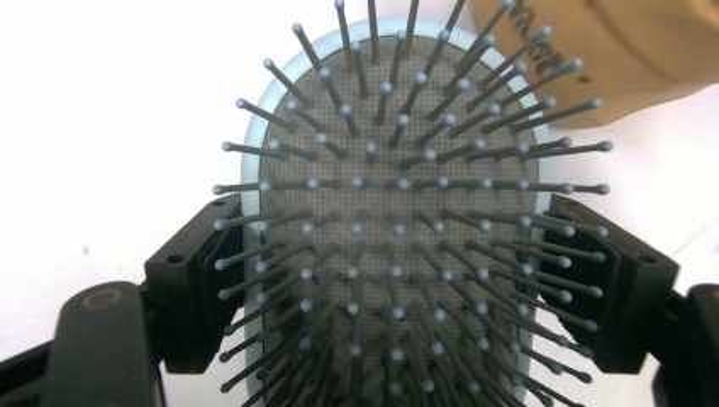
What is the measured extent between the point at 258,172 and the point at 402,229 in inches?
1.23

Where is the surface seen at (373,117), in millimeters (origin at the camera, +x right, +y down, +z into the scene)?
(3, -17, 72)

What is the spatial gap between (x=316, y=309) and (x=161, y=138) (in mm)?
112

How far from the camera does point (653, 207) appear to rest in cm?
15.2

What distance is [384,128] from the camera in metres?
0.072

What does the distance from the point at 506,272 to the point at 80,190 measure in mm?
158

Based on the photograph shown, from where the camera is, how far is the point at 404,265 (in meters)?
0.073

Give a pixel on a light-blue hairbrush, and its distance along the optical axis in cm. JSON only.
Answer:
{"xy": [399, 229], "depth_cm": 7.3}

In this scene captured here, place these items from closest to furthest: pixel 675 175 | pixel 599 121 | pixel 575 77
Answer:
1. pixel 575 77
2. pixel 599 121
3. pixel 675 175

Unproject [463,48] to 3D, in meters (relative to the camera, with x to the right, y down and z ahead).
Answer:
(0.021, -0.032, 0.075)

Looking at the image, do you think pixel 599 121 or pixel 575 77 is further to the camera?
pixel 599 121

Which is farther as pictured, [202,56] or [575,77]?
[202,56]

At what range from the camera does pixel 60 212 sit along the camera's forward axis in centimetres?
14.5

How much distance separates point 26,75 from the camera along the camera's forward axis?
0.144m

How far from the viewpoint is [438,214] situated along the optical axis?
0.241 ft

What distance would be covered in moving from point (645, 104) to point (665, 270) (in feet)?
0.247

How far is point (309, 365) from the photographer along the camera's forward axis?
2.92 inches

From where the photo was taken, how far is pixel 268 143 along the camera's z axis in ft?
0.242
